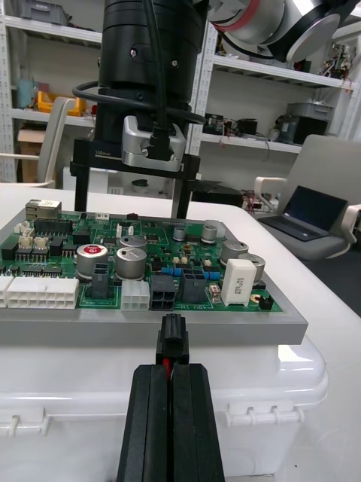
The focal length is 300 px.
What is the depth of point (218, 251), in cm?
24.0
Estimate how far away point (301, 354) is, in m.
0.19
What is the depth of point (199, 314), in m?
0.15
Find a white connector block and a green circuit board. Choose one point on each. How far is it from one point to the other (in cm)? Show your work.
White connector block: at (49, 294), depth: about 14.5 cm
Green circuit board: at (161, 246), depth: about 23.5 cm
Gap in the image plane: about 5.5 cm
Depth gap = 23.5 - 14.5 = 9.0 cm
Total distance = sqrt(gap in the image plane^2 + depth gap^2) = sqrt(5.5^2 + 9.0^2) = 10.5 cm
